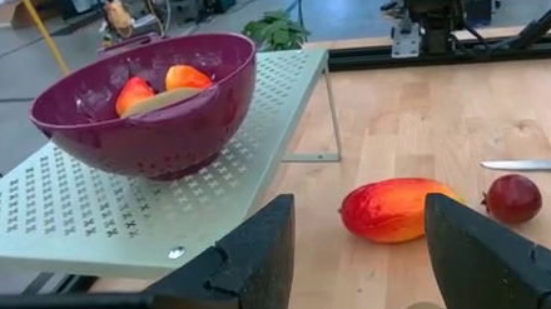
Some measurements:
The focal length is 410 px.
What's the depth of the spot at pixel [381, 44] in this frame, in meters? Roughly 0.798 m
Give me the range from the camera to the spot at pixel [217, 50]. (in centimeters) Roughly 32.1 cm
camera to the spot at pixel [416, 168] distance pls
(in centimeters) Roughly 47.6 cm
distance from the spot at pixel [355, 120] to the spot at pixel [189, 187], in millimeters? Roughly 372 mm
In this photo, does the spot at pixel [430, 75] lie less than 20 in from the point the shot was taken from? Nope
